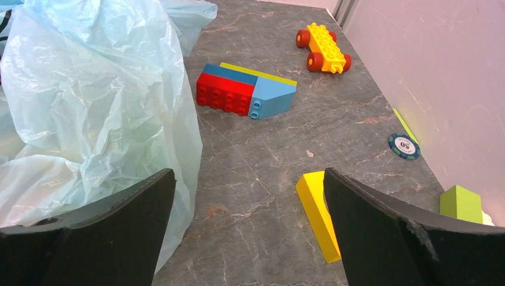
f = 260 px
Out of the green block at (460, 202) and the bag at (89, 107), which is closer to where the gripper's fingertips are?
bag
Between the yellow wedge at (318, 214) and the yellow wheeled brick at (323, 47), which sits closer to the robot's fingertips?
yellow wedge
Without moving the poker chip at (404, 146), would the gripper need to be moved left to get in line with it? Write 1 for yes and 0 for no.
0
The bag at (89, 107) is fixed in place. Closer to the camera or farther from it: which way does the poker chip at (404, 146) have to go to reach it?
closer
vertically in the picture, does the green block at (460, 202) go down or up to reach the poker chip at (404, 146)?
up
